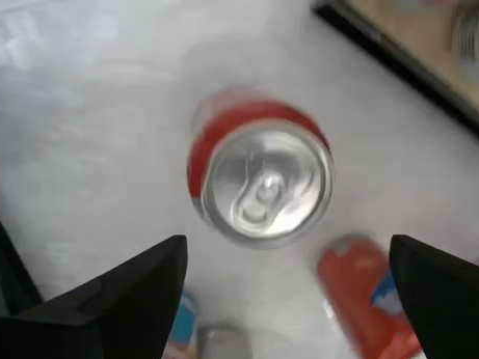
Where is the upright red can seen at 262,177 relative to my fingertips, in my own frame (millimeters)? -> Left 7 millimetres / up 16 millimetres / forward 27 millimetres
